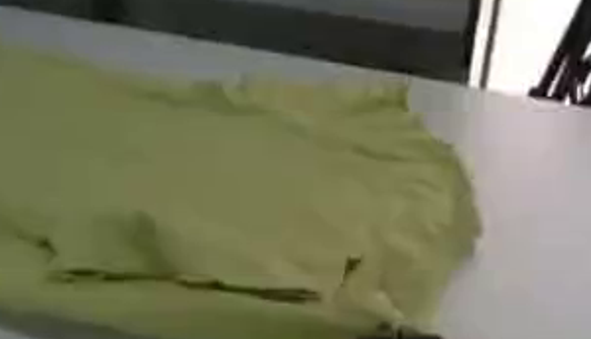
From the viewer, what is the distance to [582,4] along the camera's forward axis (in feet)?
4.100

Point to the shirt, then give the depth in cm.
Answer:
(142,188), 42.1 cm

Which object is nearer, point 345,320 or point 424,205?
point 345,320

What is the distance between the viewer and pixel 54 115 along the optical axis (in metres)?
0.517

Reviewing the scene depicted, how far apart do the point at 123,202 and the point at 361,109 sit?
206 mm

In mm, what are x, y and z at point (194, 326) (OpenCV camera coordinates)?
(-45, 71, 301)

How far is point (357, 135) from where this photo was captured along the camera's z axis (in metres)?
0.488

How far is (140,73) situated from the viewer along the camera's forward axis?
597 mm

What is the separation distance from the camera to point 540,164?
46.8cm

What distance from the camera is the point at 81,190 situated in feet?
1.368

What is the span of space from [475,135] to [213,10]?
47.10 inches

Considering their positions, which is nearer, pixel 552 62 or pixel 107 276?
pixel 107 276

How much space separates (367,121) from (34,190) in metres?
0.237

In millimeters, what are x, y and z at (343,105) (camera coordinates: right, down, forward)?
(40, -51, 527)

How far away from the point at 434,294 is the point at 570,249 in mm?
101

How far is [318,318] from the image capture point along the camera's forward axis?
0.285 metres

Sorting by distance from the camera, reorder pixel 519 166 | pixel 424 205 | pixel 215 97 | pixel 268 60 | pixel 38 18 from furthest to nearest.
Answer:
pixel 38 18
pixel 268 60
pixel 215 97
pixel 519 166
pixel 424 205

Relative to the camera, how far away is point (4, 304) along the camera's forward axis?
325 millimetres
